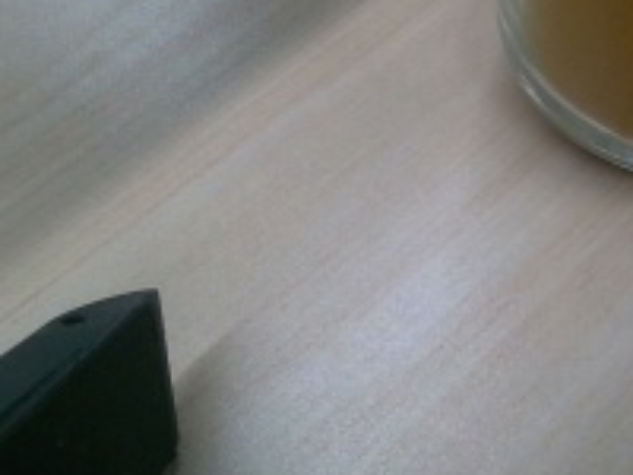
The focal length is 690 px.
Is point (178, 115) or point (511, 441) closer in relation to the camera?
point (511, 441)

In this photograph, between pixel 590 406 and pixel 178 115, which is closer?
pixel 590 406

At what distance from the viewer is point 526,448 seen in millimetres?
69

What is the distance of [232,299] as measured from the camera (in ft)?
0.272

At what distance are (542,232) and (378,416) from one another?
3.0 cm

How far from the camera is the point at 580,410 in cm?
7.0

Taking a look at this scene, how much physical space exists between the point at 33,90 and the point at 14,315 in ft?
0.114

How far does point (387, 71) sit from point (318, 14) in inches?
0.61

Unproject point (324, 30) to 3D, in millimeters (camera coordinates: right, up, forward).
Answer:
(2, 30, 103)

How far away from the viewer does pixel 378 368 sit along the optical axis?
0.076 metres

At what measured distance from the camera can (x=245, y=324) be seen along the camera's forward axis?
0.081m

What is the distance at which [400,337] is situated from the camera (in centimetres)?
7.7

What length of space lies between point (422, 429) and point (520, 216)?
0.096 feet

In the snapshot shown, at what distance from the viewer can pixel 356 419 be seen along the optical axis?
0.241ft

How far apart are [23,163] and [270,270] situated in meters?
0.037

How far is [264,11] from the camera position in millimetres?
106

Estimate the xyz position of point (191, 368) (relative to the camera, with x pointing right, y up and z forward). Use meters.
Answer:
(-0.014, -0.015, 0.079)

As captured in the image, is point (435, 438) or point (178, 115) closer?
point (435, 438)

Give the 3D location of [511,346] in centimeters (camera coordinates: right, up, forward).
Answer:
(2.2, -1.2, 7.5)

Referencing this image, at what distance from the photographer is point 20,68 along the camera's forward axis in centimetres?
10.7
